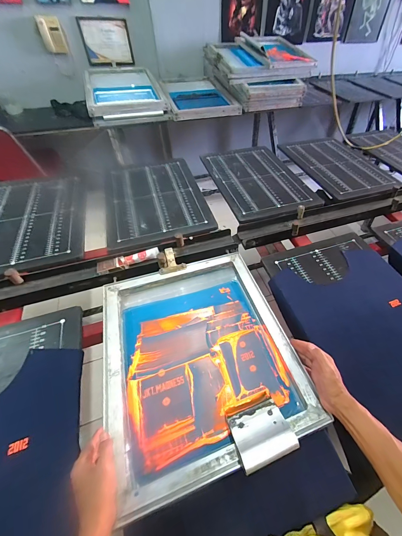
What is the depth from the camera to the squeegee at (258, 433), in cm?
49.3
